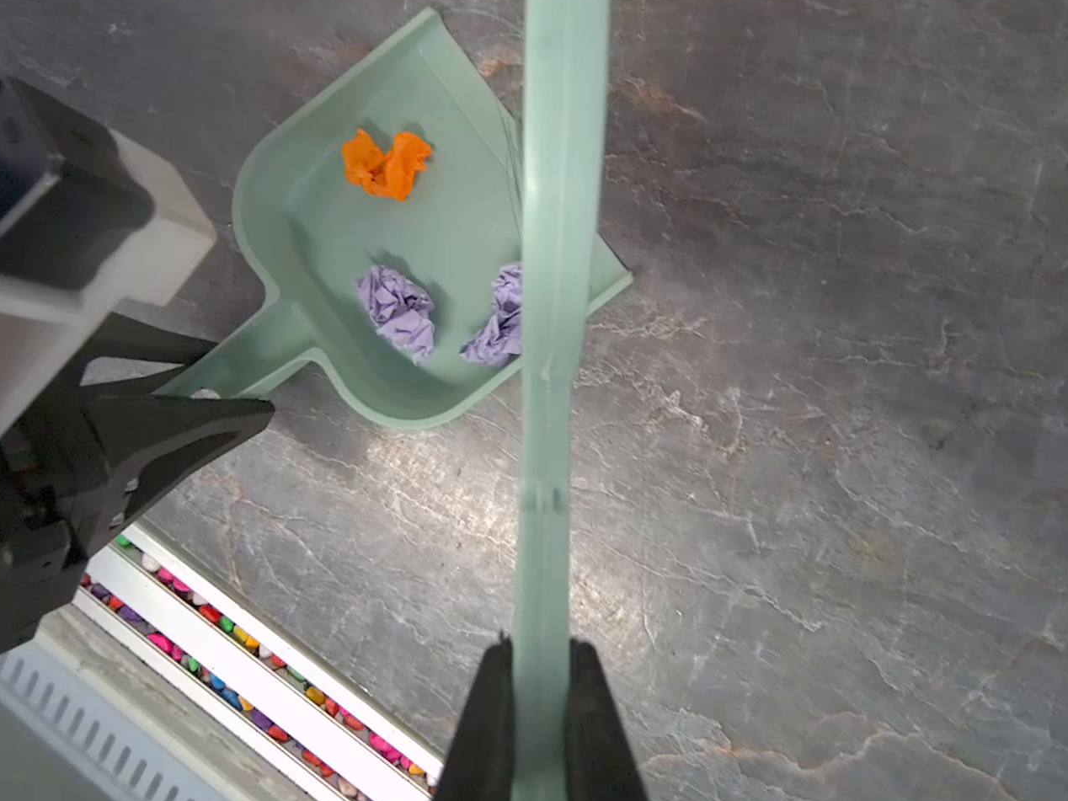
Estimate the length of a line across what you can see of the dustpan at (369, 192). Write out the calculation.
Physical span ≈ 15.1 cm
Edge pixels: (339, 392), (393, 35)
Span in the image = √((393 - 339)² + (392 - 35)²) = 361 px
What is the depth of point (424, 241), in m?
0.265
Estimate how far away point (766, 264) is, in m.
0.243
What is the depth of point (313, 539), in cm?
28.3
